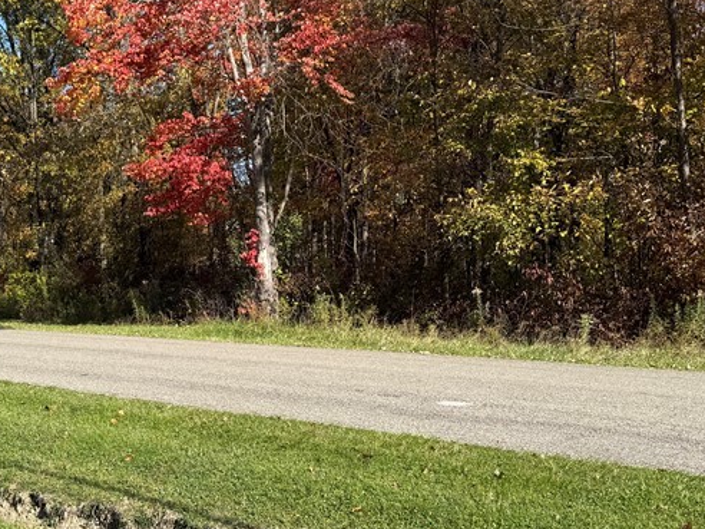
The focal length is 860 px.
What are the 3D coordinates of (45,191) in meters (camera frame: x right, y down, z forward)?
(-9.10, -2.17, 24.56)

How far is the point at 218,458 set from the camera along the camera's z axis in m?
7.09

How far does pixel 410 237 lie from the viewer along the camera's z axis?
18.8 meters

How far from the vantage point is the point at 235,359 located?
12.6 m

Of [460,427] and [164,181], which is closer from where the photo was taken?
[460,427]

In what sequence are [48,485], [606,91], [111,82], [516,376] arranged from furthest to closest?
1. [111,82]
2. [606,91]
3. [516,376]
4. [48,485]

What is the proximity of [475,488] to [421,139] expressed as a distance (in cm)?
1217

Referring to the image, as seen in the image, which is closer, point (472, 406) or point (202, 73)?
point (472, 406)

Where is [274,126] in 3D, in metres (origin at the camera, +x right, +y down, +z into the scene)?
(-1.82, -3.18, 19.75)

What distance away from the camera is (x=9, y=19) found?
25340mm

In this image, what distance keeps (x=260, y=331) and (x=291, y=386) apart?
6057 mm

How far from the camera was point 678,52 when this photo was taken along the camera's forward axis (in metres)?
15.1

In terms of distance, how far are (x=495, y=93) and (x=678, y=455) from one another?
10.3 metres

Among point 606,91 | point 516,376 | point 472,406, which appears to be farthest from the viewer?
point 606,91

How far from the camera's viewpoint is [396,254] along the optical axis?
19.0 meters

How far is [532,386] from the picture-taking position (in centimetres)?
993

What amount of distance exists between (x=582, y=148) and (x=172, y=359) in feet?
28.4

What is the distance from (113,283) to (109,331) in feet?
16.4

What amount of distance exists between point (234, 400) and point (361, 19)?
10572 mm

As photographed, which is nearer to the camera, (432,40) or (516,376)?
(516,376)

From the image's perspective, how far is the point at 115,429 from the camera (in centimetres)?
801

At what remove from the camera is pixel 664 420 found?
804 cm

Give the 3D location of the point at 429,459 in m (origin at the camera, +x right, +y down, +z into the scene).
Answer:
(0.56, 1.47, 6.74)
